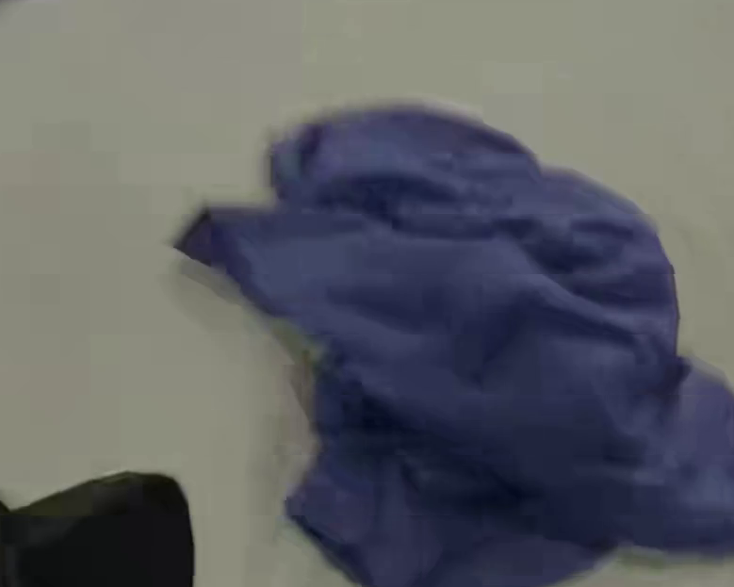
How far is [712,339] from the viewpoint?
258 mm

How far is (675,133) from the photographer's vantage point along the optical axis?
0.365 meters

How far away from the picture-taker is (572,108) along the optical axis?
37.1 centimetres

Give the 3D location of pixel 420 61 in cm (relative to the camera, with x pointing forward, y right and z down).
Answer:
(39.3, 3.8, -18.1)

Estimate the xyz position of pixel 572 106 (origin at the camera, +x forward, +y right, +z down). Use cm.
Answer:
(37.2, 15.5, -14.3)

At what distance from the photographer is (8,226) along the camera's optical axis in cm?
29.7

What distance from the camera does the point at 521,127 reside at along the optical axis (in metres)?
0.353

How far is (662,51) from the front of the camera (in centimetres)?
44.9

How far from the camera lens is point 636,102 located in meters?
0.385

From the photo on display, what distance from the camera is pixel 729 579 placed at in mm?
188

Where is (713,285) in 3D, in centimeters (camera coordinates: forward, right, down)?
(28.0, 20.9, 0.1)

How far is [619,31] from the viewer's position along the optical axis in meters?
0.460
